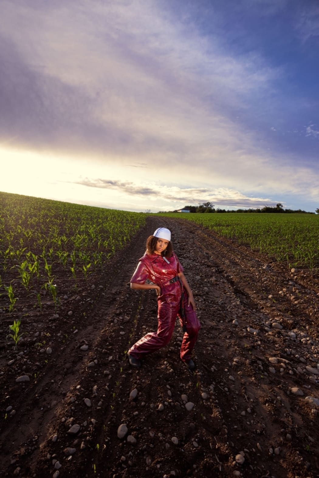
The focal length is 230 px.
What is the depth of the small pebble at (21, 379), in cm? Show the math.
Edges: (15, 380), (29, 378)
Physical size ≈ 23.9 cm
Apparent size = √((29 - 15)² + (380 - 378)²) = 14 px
Depth = focal length × physical size / apparent size = 230 × 23.9 / 14 = 392.6 cm
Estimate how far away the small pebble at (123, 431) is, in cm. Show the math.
Edges: (122, 423), (122, 438)
Physical size ≈ 19.8 cm
Apparent size = 438 - 423 = 15 px
Depth = focal length × physical size / apparent size = 230 × 19.8 / 15 = 303.6 cm
